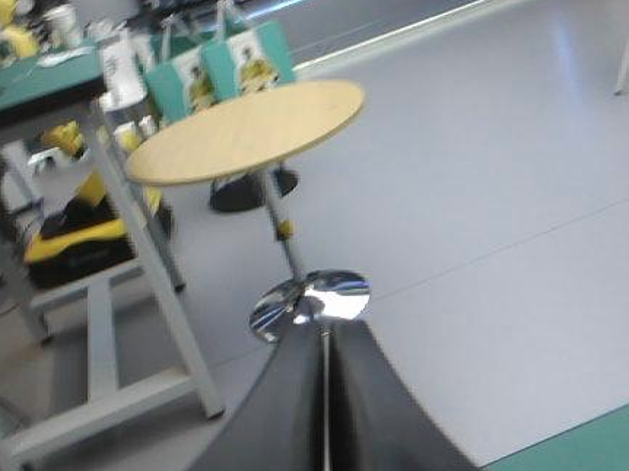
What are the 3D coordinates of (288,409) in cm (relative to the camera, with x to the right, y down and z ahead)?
(-0.3, 2.1, 8.9)

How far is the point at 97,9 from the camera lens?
3664mm

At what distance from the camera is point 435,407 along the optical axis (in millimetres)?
1379

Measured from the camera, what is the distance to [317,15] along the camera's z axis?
399.2 cm

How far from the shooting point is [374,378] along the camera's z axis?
9.6 cm

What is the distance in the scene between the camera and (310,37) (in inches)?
158.61

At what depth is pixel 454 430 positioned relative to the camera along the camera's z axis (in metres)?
1.313

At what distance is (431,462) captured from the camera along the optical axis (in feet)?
0.255

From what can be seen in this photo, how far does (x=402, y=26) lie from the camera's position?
414.4 centimetres

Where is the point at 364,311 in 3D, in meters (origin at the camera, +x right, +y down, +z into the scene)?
(0.117, 0.179, 1.723)

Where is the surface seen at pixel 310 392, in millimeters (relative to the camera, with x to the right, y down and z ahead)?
(-1, 20, 95)

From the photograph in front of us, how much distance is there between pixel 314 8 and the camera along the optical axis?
397.3 cm
